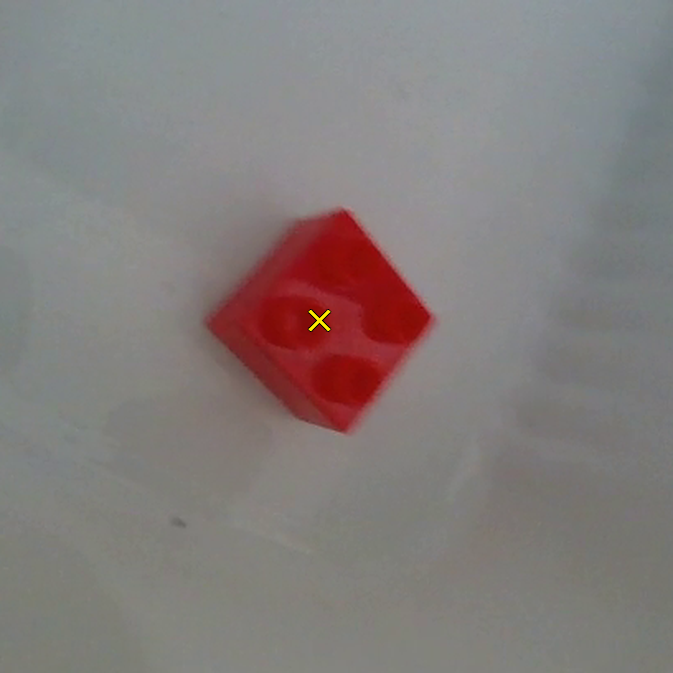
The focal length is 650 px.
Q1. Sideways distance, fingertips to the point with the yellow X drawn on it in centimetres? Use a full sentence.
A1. The side-to-side move that centers the gripper on the point with the yellow X drawn on it is 0.7 centimeters to the left.

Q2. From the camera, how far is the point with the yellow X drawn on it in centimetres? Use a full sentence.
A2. The z-distance from the camera to the point with the yellow X drawn on it is 13.0 centimeters.

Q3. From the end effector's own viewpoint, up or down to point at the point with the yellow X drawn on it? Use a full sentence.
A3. To line up on the point with the yellow X drawn on it, the camera view shows the gripper should go up.

